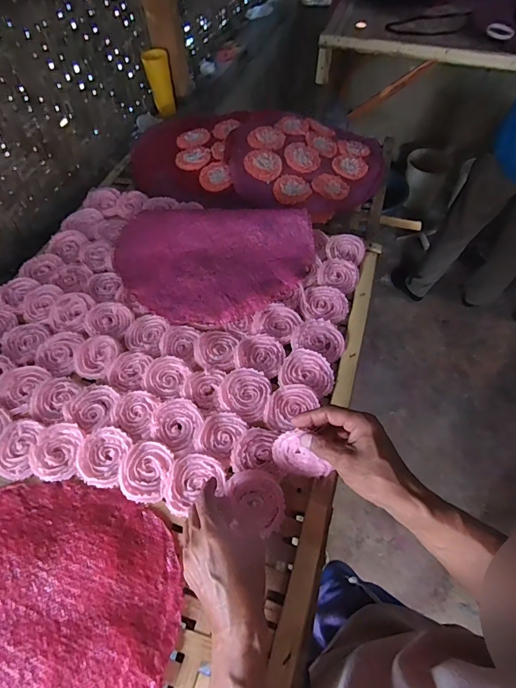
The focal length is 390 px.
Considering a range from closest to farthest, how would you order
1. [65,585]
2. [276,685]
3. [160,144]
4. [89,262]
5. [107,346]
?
[276,685], [65,585], [107,346], [89,262], [160,144]

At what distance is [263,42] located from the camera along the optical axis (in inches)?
56.08

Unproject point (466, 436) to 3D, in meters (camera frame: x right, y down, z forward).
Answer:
(0.759, 0.338, 1.398)

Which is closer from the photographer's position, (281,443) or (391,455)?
(391,455)

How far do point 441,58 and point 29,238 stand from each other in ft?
4.079

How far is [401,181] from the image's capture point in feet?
6.166

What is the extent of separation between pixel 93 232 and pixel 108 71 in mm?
499

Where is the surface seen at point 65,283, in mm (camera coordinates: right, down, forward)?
(-326, -101, 656)

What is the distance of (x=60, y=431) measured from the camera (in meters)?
0.511

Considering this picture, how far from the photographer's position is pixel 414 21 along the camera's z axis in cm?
115.0

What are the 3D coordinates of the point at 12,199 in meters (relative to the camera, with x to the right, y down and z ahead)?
(-0.503, -0.295, 0.799)

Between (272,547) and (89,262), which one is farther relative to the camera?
(89,262)

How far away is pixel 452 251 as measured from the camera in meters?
1.468

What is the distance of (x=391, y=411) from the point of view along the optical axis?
4.715ft

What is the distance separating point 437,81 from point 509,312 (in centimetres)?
103.0

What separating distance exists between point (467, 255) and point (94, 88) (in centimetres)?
145.2

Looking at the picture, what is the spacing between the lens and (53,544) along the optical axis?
17.35 inches

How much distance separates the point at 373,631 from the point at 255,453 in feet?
0.906

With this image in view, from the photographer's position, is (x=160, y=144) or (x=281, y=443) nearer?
(x=281, y=443)

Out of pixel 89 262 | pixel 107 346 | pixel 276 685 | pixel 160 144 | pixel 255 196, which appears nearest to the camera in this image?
pixel 276 685

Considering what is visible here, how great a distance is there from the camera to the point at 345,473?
38.6cm

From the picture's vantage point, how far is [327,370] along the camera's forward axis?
1.839 feet

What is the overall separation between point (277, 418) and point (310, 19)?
1.894m
